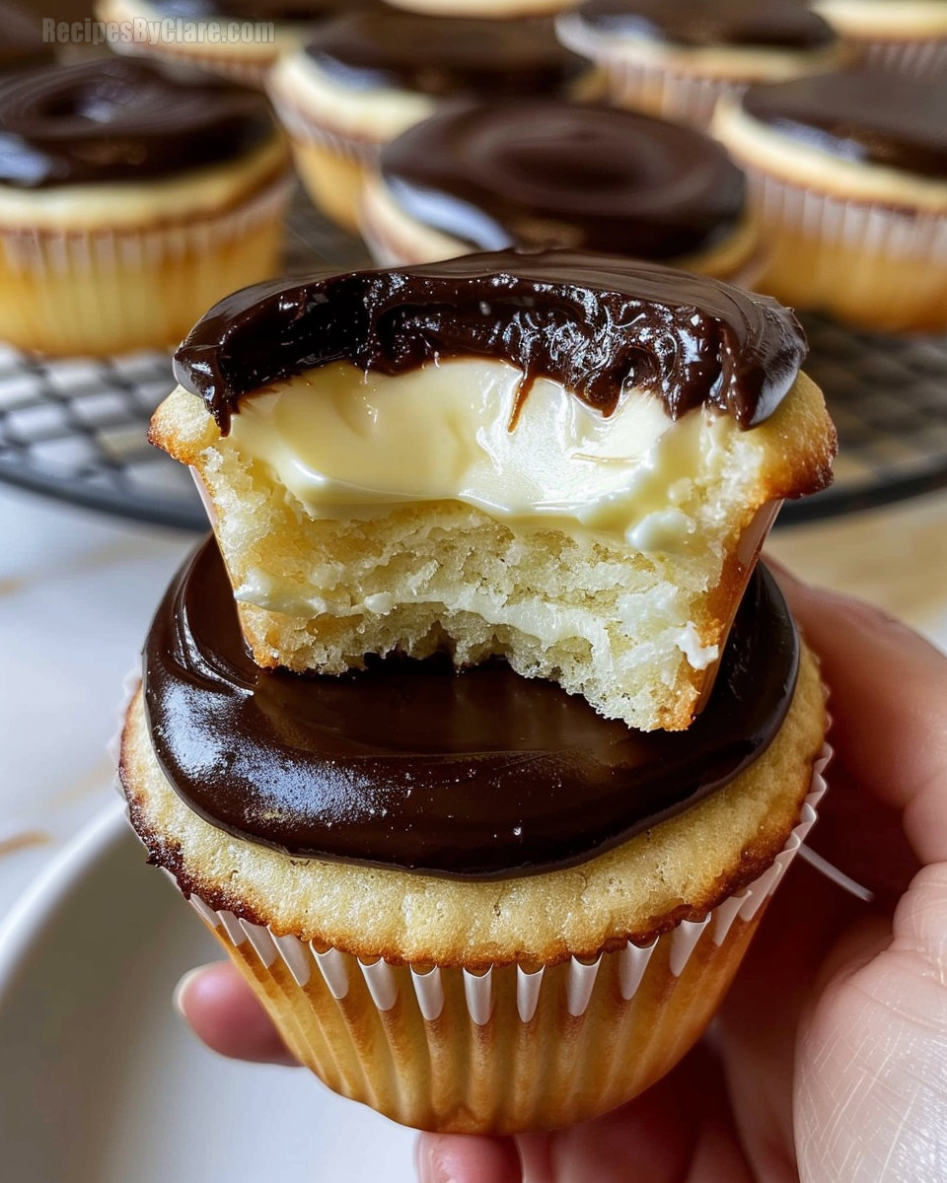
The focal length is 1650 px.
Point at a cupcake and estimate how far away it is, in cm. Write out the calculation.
Position in the image: (472, 859)
Edges: (130, 806), (764, 901)
Span in pixels = sqrt((764 - 130)**2 + (901 - 806)**2) = 641 px
Physical span ~ 6.5 cm
Distance from the camera = focal length * physical span / span in pixels = 1650 * 6.5 / 641 = 16.7 cm
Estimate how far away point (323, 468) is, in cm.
16.1
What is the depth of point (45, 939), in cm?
20.9
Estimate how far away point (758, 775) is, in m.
0.171
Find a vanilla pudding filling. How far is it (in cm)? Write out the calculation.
Position in the image: (483, 472)
Edges: (227, 444), (771, 510)
Span in pixels = sqrt((771 - 227)**2 + (510 - 444)**2) = 548 px
Physical span ~ 5.4 cm
Distance from the camera = focal length * physical span / span in pixels = 1650 * 5.4 / 548 = 16.3 cm
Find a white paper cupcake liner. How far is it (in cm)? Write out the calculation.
Position in the image: (504, 1016)
Edges: (286, 1040), (727, 983)
Span in pixels = sqrt((727 - 286)**2 + (1040 - 983)**2) = 445 px
Physical span ~ 4.8 cm
Distance from the camera = focal length * physical span / span in pixels = 1650 * 4.8 / 445 = 17.8 cm
